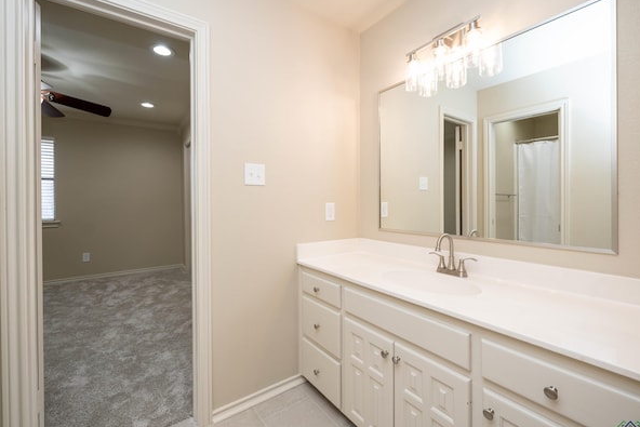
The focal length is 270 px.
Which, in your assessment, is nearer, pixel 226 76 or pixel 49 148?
pixel 226 76

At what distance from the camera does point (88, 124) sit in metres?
3.91

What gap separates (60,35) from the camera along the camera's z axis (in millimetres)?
1910

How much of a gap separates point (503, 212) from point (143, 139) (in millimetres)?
5037

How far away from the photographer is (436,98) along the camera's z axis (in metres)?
1.62

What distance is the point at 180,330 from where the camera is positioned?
2514 mm

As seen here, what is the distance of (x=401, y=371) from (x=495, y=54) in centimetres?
155

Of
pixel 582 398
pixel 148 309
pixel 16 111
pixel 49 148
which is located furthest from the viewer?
pixel 49 148

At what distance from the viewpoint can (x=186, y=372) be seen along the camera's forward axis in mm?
1889

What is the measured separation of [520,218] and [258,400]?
1.73 meters

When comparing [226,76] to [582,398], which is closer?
[582,398]

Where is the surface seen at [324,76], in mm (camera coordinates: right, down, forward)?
(31, -967, 1878)

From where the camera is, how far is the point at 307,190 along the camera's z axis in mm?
1812

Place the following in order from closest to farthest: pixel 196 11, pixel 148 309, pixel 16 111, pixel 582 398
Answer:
pixel 582 398, pixel 16 111, pixel 196 11, pixel 148 309

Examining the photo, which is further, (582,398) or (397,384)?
(397,384)

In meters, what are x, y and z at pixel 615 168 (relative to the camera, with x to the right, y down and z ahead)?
(1.10, -0.17, 1.05)

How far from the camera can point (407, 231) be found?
178 centimetres

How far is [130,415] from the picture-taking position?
1484 millimetres

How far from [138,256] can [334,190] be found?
4102 millimetres

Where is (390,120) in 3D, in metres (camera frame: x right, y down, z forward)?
(0.48, -0.64, 1.87)

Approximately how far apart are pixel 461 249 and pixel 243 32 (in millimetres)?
1737

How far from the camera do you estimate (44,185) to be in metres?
3.67

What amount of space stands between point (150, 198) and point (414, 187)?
4.43 metres
